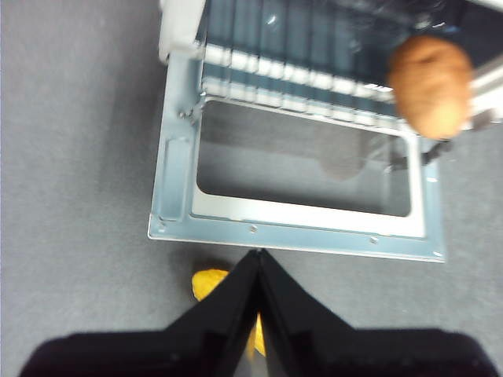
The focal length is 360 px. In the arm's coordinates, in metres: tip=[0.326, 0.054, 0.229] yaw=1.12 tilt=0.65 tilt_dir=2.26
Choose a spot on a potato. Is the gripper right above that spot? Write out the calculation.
Potato: pixel (431, 87)
Spot straight below the gripper: (187, 273)
Offset right in the image ≈ 0.170 m
Offset up in the image ≈ 0.142 m
Image right, in the arm's axes = (cos(yaw), sin(yaw)) = (cos(1.12), sin(1.12)) = (0.436, 0.900)
Image up, in the arm's axes = (-sin(yaw), cos(yaw)) = (-0.900, 0.436)
Move = offset right × image right + offset up × image up = 0.170 × (0.436, 0.900) + 0.142 × (-0.900, 0.436) = (-0.054, 0.215) m
New position = tip + move = (0.326, 0.054) + (-0.054, 0.215) = (0.272, 0.269) m
Length of the move = √((-0.054)² + 0.215²) = 0.222 m
Lined up (within 0.02 m)? 0.222 ≥ 0.02, so no
